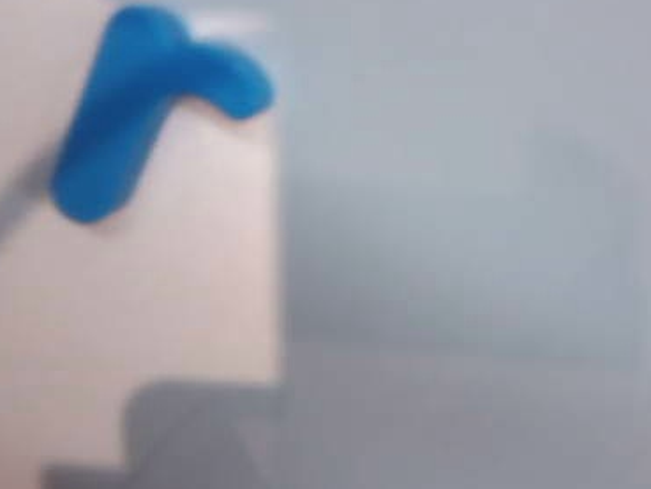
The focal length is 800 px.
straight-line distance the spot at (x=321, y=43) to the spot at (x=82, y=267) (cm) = 4
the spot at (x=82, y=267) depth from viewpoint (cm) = 9
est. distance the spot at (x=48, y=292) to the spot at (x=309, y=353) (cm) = 3
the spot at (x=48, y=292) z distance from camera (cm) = 9
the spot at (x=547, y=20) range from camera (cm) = 8
